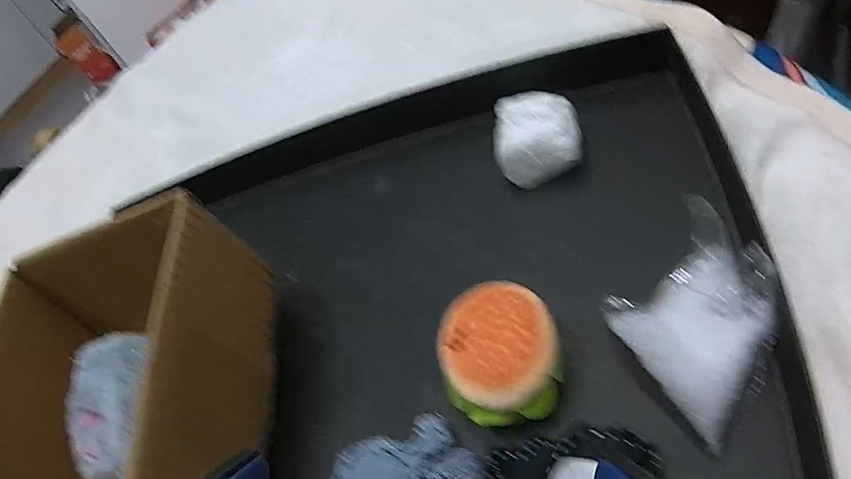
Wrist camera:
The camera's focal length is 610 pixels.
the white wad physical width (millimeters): 48
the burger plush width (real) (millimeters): 52
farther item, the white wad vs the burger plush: white wad
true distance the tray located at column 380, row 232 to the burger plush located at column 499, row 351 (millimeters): 129
